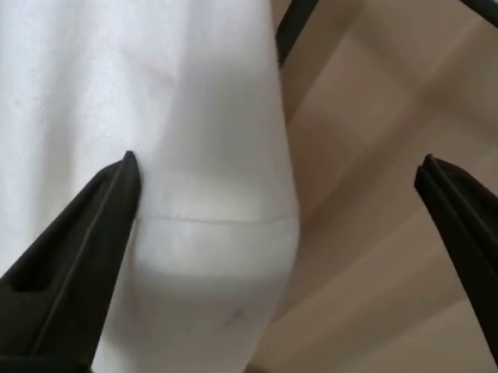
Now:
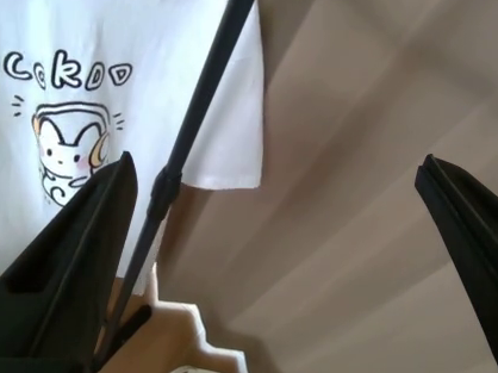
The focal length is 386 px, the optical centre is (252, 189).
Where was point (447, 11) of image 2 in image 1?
[461, 60]
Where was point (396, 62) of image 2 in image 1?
[412, 105]
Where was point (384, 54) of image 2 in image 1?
[401, 97]
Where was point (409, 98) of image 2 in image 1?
[424, 138]
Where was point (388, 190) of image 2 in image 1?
[403, 224]
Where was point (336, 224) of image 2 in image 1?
[351, 256]
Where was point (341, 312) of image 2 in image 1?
[353, 344]
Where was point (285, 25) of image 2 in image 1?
[307, 67]
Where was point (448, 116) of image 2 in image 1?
[462, 156]
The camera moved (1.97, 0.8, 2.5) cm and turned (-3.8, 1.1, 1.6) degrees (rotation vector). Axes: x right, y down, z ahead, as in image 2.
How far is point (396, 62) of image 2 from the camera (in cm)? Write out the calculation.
Match in image 1: (412, 105)
Lens distortion: small
With the camera's turn undone = (412, 105) rotated by (3.8, -1.1, -1.6) degrees = (403, 74)
Parallax in y = 74 − 62 = 12 px
Pixels from centre = 74 − 189 = -115 px
Depth = (focal length × move down − pixels from centre × move ahead) / parallax = (386 × 0.8 − (-115) × 2.5) / 12 = (308.8 − (-287.5)) / 12 = 596.3 / 12 = 49.7 cm
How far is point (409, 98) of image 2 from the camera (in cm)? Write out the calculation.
Match in image 1: (424, 138)
Lens distortion: small
With the camera's turn undone = (424, 138) rotated by (3.8, -1.1, -1.6) degrees = (415, 108)
Parallax in y = 108 − 98 = 10 px
Pixels from centre = 108 − 189 = -81 px
Depth = (focal length × move down − pixels from centre × move ahead) / parallax = (386 × 0.8 − (-81) × 2.5) / 10 = (308.8 − (-202.5)) / 10 = 511.3 / 10 = 51.1 cm
